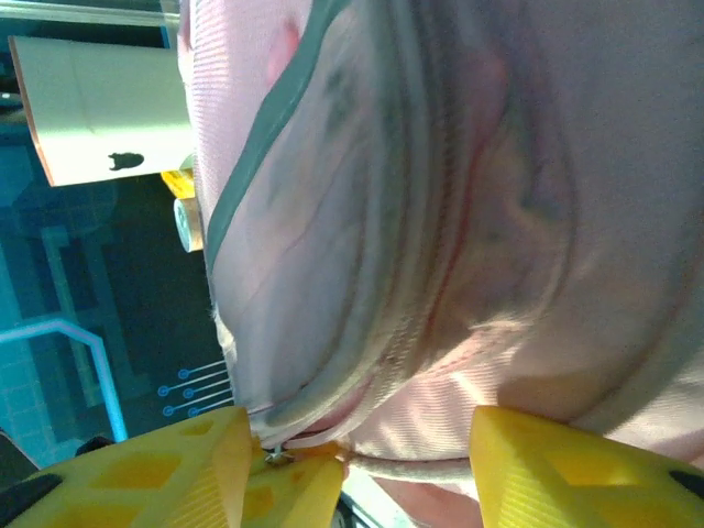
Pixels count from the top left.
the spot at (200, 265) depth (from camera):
31.5 in
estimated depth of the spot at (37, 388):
26.3 in
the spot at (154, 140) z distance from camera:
20.0 in
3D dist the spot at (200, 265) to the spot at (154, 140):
13.0 in
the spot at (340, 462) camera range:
6.3 in
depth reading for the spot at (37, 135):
17.2 in
